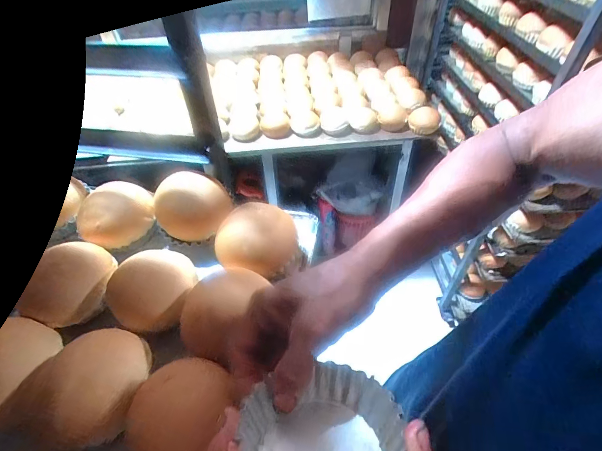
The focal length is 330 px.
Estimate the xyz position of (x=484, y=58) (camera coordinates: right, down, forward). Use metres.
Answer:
(0.590, -0.538, 1.075)

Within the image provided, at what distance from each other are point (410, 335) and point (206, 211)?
1.317 meters

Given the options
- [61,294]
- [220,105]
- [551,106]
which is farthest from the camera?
[220,105]

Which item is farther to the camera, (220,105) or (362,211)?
(362,211)

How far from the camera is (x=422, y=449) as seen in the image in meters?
0.180

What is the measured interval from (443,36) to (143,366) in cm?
142.7

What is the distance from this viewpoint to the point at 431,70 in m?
1.407

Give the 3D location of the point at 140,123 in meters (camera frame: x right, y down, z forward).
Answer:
(-0.613, -0.391, 1.278)

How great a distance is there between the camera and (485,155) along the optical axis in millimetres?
311

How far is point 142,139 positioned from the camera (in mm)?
421

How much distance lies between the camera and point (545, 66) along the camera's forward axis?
32.73 inches

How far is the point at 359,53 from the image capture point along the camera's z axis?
132.2cm

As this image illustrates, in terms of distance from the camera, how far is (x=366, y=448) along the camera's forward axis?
21.3 centimetres

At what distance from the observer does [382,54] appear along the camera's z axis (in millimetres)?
1273

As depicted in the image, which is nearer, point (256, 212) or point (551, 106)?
point (551, 106)

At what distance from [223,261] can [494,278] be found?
1.000m

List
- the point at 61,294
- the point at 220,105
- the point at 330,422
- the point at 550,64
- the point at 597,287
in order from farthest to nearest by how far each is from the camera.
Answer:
the point at 220,105 → the point at 550,64 → the point at 61,294 → the point at 330,422 → the point at 597,287

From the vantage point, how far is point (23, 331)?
32.2 centimetres

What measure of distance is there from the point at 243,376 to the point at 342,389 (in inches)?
2.91

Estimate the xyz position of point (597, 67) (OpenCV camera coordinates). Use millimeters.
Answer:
(207, -111, 233)

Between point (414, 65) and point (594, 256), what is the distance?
1.407 meters

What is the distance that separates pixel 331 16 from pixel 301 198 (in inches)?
28.86

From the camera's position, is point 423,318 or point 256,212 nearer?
point 256,212
